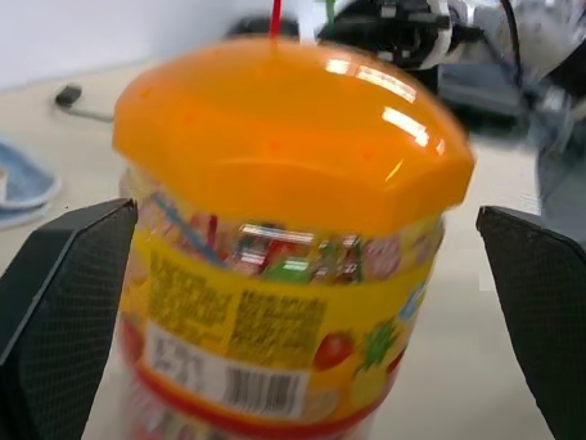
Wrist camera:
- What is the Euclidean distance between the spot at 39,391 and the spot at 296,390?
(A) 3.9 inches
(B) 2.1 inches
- (A)
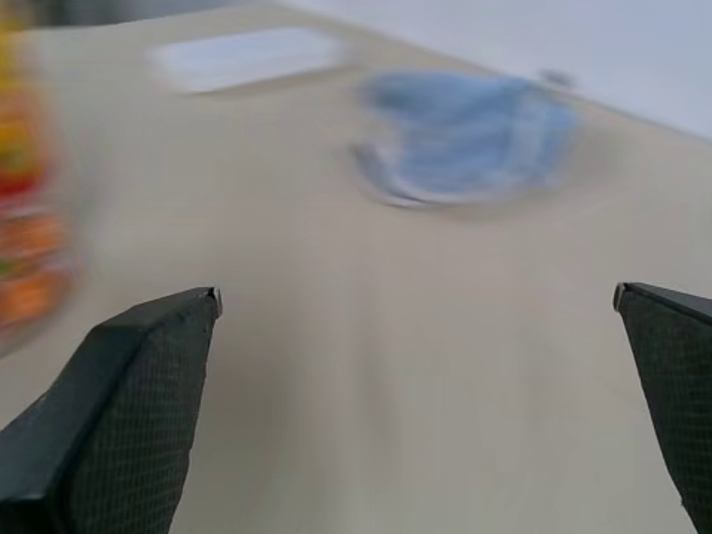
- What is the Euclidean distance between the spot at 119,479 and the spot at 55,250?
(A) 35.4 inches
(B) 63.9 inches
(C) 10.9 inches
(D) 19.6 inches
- (C)
